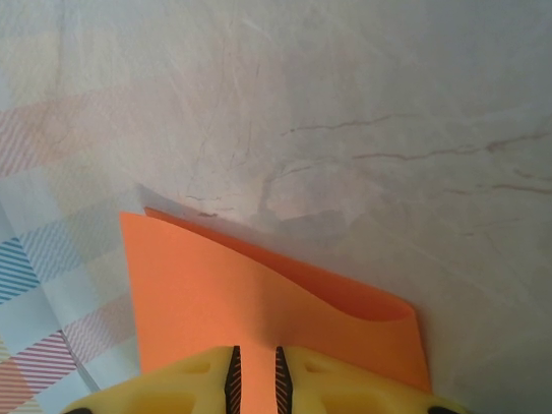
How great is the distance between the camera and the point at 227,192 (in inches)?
3.51

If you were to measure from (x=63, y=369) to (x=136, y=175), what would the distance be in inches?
26.31

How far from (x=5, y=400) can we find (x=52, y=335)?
115 millimetres

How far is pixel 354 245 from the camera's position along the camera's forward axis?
0.07 metres

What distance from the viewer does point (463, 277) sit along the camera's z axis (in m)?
0.06

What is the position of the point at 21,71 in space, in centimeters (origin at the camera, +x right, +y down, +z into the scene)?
(-11.4, -6.1, 17.3)

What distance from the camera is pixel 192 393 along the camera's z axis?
67 mm

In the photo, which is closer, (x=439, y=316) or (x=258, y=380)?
(x=439, y=316)

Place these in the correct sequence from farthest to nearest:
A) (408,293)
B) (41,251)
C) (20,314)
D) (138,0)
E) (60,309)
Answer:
(20,314) > (60,309) > (41,251) > (138,0) > (408,293)

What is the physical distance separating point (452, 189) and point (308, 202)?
0.085 feet

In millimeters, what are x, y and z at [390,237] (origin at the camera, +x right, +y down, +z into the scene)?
(17, 5, 61)

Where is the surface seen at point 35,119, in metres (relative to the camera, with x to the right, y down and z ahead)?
(-0.119, -0.043, 0.190)

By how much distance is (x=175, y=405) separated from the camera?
0.07 m

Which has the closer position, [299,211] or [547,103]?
[547,103]

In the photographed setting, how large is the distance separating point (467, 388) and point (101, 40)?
0.11m

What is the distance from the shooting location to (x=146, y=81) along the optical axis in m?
0.10

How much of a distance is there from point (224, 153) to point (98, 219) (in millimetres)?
119

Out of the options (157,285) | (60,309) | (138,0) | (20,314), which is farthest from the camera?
(20,314)

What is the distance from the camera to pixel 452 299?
5.7 centimetres

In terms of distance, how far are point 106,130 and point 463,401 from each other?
0.392 feet

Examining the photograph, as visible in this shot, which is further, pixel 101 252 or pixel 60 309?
pixel 60 309

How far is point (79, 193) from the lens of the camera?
182mm

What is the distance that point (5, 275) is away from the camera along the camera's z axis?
0.56 meters
